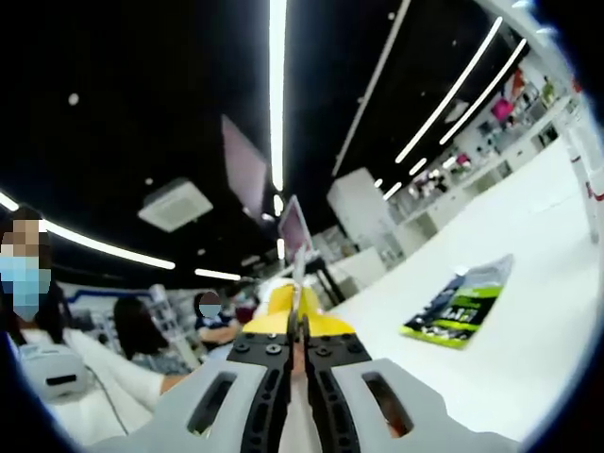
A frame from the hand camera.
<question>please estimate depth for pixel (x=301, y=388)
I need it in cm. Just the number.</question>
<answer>19</answer>
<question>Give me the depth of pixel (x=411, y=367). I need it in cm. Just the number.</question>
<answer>13</answer>
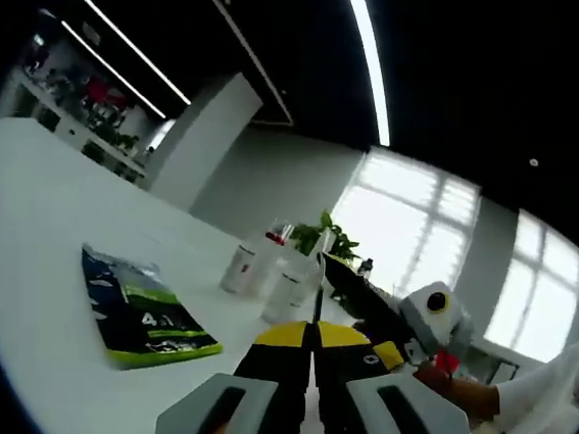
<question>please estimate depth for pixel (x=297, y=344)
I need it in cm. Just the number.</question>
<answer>8</answer>
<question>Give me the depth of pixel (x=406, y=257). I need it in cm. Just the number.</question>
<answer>206</answer>
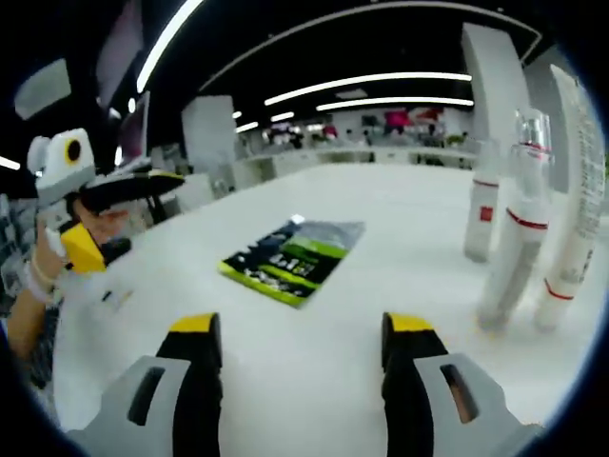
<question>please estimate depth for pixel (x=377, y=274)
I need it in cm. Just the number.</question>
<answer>18</answer>
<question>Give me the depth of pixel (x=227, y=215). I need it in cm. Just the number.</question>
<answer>44</answer>
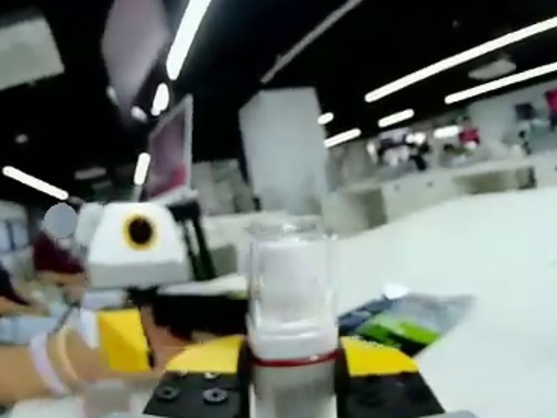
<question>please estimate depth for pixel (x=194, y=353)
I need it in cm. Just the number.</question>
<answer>9</answer>
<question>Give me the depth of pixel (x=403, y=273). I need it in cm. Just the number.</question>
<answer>41</answer>
